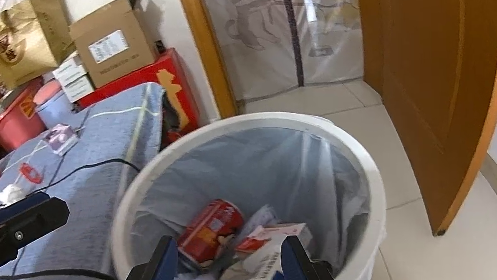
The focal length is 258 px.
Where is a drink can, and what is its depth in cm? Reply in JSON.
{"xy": [211, 229], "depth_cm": 28.5}
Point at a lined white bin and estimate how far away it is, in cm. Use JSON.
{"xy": [375, 189], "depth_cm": 17.3}
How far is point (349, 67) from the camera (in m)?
1.23
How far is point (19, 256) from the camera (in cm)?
23.8
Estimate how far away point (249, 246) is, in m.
0.27
